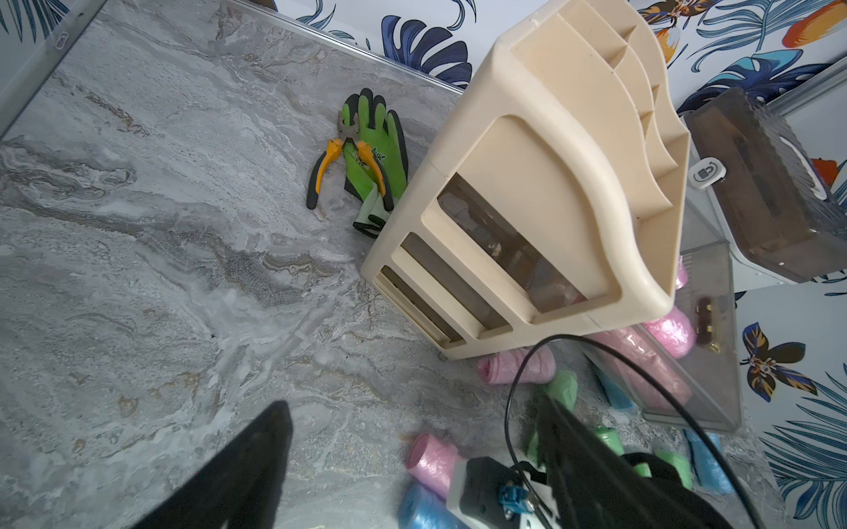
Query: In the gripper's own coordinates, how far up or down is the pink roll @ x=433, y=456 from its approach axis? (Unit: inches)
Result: Move 8.6 inches down.
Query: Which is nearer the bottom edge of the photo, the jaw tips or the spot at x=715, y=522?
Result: The spot at x=715, y=522 is closer to the bottom edge than the jaw tips.
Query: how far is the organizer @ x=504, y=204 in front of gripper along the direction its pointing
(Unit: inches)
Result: 4.4 inches ahead.
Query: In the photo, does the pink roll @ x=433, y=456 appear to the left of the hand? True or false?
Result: false
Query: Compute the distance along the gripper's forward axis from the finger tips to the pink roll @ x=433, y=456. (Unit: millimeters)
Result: Looks like 115 millimeters.
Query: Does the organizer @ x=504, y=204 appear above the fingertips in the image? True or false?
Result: True.
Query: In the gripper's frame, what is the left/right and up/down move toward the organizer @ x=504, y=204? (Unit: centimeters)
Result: Move the gripper 5.3 centimeters to the right and 2.9 centimeters up.
